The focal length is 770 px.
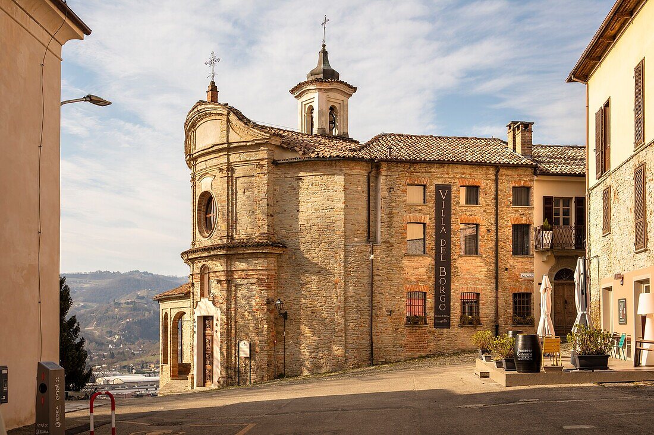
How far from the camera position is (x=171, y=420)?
15.3 metres

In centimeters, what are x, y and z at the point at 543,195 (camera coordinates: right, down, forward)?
(942, -96, 3353)

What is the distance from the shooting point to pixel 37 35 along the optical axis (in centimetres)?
1510

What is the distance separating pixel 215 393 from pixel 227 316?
720cm

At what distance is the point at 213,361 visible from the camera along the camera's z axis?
33.2 m

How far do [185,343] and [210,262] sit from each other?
10.5m

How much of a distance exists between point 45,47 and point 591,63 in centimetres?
1747

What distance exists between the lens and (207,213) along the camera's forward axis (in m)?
35.8

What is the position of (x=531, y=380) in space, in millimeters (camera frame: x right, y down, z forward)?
(4760, 3800, 17875)

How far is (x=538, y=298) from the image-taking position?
33188 millimetres

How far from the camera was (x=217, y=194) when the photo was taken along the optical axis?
3406cm

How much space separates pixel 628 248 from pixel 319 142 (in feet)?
54.3

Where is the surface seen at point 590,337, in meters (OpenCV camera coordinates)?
(6.13, 2.81, 17.91)

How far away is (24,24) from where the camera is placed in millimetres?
14555

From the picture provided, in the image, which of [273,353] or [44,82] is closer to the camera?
[44,82]

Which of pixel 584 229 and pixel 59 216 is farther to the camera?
pixel 584 229

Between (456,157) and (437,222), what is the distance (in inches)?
117

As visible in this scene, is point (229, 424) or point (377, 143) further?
point (377, 143)

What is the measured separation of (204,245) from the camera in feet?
115

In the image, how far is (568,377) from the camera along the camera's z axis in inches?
695

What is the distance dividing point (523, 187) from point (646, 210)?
1363 centimetres
